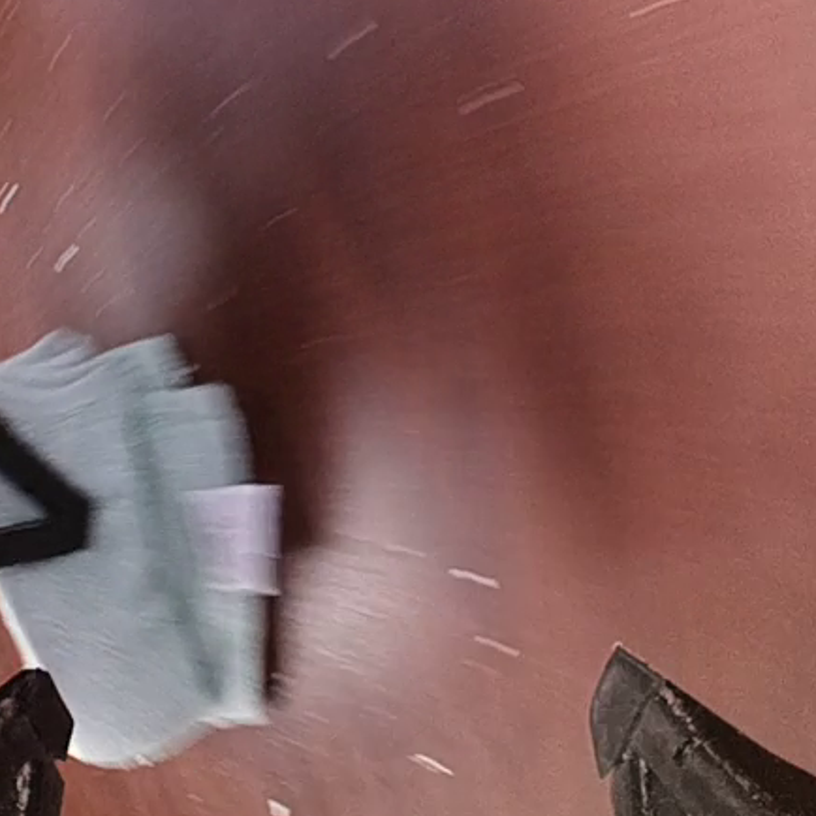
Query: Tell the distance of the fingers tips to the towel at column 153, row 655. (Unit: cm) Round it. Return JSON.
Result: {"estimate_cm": 11}
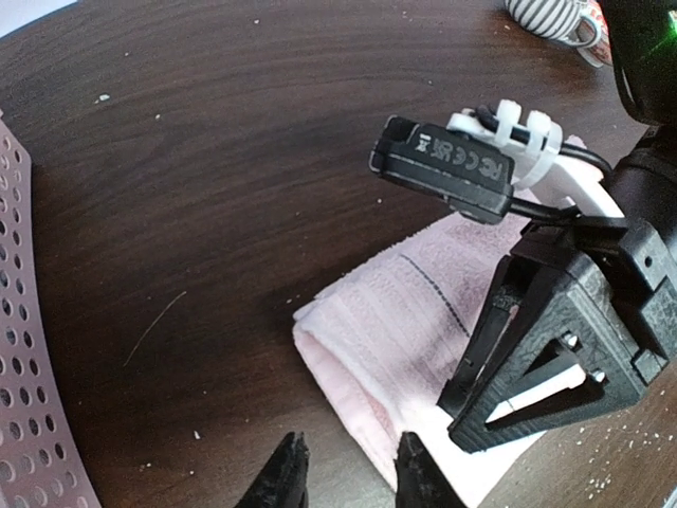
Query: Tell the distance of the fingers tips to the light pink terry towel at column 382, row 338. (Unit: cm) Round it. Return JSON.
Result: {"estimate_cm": 8}
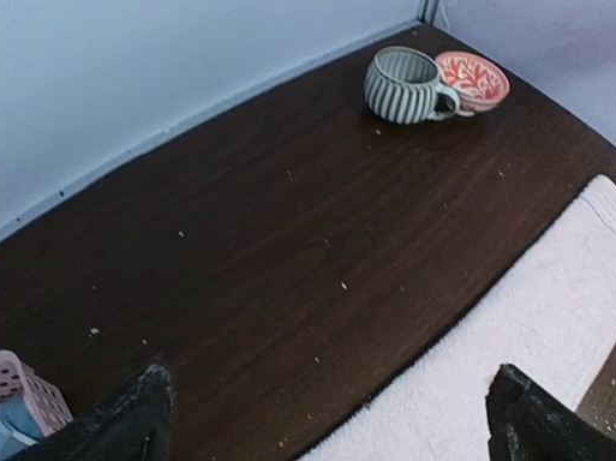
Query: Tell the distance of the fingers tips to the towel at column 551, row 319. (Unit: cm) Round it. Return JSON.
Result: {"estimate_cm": 38}
